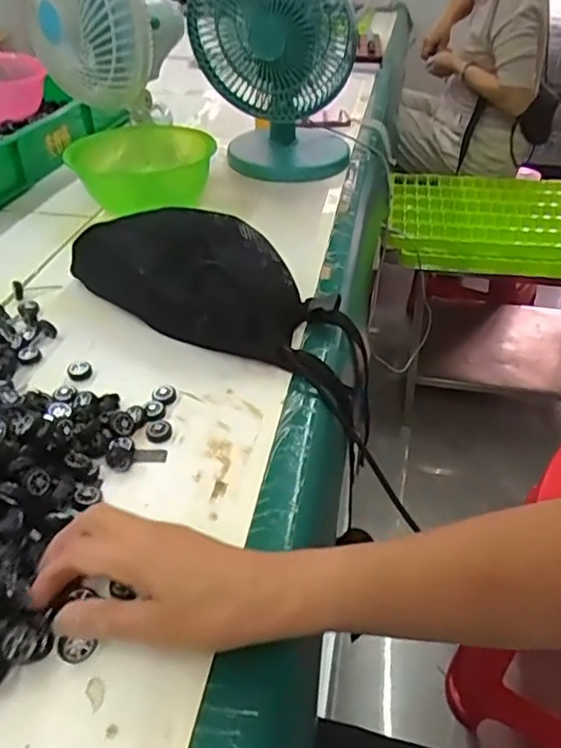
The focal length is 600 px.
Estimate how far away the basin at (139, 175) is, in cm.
83.5
